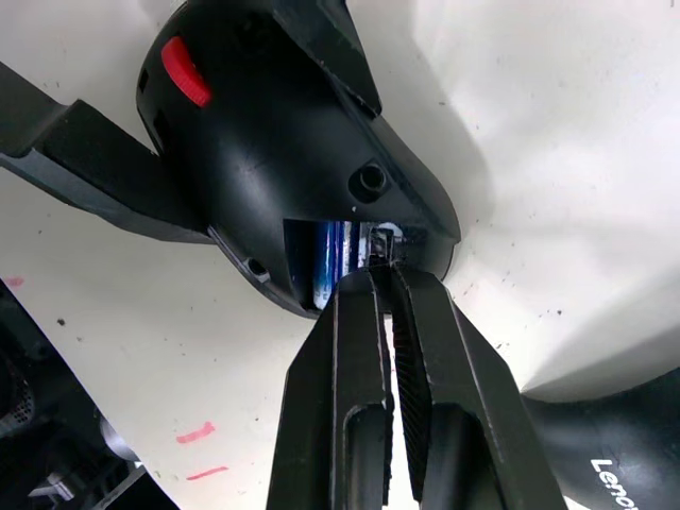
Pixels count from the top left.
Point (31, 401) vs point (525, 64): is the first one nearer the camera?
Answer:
no
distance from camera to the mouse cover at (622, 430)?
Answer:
12.4 centimeters
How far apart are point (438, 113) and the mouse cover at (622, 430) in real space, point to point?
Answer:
11.0 centimeters
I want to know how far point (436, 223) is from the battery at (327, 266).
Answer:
3.3 centimeters
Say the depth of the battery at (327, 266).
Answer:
12.0 centimeters
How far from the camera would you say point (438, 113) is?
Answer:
12.0 centimeters
